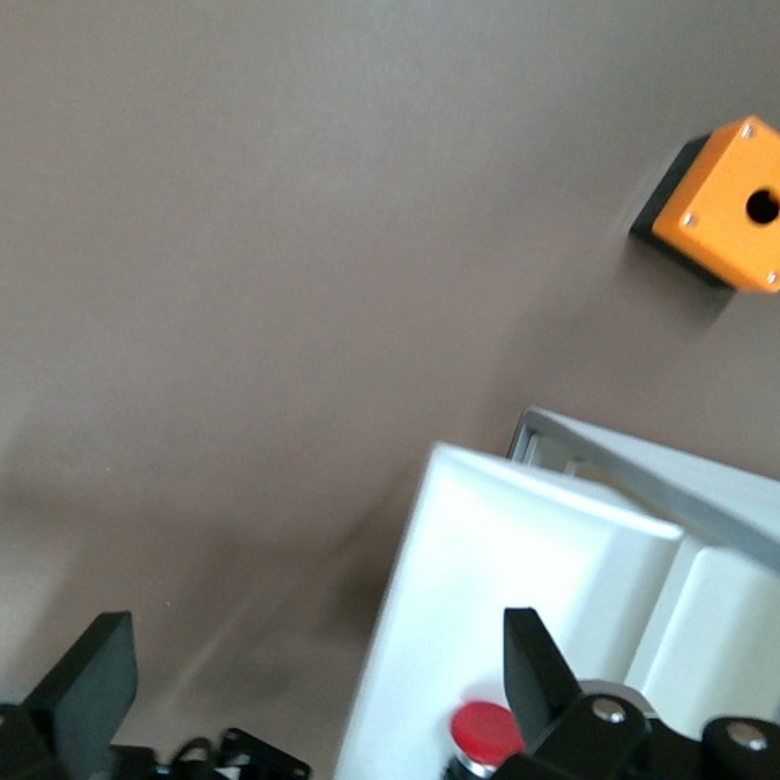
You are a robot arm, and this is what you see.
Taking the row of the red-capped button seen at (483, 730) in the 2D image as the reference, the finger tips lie above it.
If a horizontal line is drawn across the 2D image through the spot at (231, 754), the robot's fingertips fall above it.
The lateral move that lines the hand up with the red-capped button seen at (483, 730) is 74 millimetres right.
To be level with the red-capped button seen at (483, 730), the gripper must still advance 134 millimetres.
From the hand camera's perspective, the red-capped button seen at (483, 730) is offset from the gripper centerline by 126 millimetres down.
